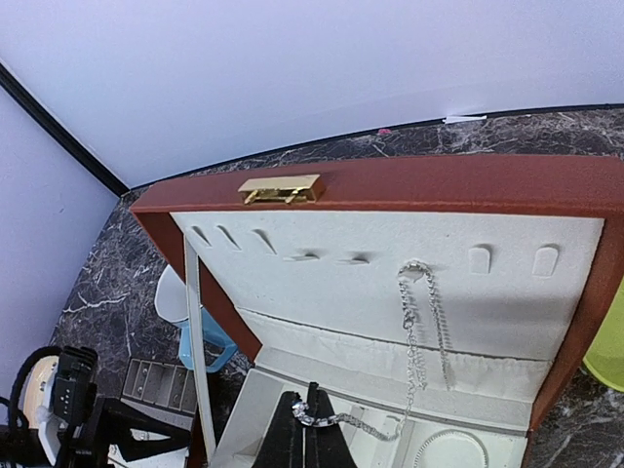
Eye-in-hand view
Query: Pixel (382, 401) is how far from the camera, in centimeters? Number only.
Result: 21.1
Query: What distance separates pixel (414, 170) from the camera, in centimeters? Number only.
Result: 10.8
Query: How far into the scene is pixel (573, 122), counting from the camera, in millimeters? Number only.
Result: 311
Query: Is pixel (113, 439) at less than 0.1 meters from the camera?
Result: No.
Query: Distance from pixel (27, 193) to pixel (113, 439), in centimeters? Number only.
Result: 69.9
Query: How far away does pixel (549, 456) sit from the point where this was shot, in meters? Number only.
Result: 0.167
